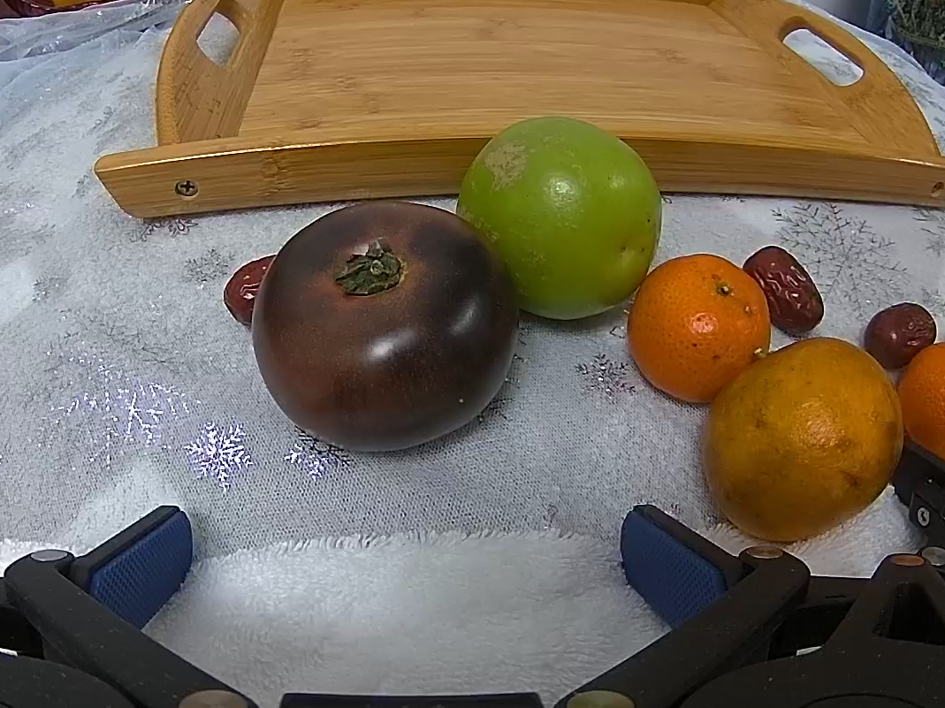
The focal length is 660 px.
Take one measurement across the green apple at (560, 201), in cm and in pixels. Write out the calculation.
Physical size ≈ 5.7 cm
Edge pixels: (510, 127), (626, 298)
Size in pixels = sqrt((626 - 510)^2 + (298 - 127)^2) = 207 px
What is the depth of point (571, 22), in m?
0.343
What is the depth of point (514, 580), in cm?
14.2
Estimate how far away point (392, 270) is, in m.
0.148
